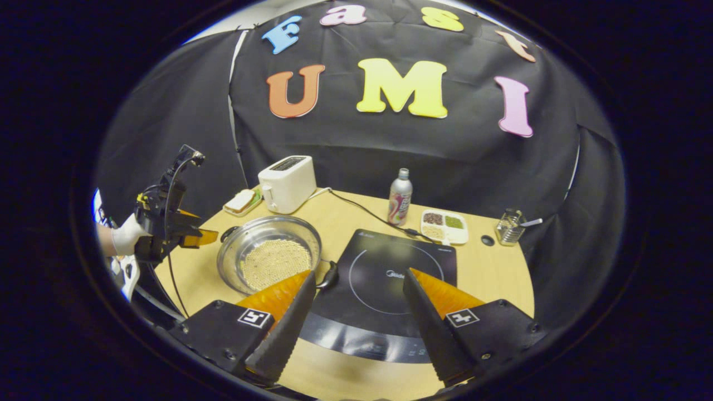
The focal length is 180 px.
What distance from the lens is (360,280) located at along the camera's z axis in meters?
0.339

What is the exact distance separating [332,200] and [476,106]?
2.383 feet

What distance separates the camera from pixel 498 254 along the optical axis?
1.337 ft

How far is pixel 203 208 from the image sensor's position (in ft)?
2.396

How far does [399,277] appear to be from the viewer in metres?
0.342

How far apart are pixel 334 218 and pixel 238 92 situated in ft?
3.274

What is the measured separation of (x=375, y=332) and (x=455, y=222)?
0.481 meters

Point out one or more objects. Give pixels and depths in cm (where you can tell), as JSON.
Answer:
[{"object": "cooktop", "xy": [384, 290], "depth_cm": 31.5}, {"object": "little wire holder", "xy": [508, 226]}]

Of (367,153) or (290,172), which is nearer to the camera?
(290,172)

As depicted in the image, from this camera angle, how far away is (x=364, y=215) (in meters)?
0.632

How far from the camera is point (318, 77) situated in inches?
22.80

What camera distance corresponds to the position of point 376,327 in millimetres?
243

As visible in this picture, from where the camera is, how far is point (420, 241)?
0.435m

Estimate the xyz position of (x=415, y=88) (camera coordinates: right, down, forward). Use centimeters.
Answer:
(21.7, -49.8, 51.8)

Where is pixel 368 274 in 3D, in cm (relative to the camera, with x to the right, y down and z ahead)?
(2.3, 16.7, 35.3)

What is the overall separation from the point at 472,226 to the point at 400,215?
10.81 inches

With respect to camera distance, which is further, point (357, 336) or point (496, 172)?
point (496, 172)

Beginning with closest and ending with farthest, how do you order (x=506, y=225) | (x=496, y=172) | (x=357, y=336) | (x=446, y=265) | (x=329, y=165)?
(x=357, y=336)
(x=446, y=265)
(x=506, y=225)
(x=496, y=172)
(x=329, y=165)
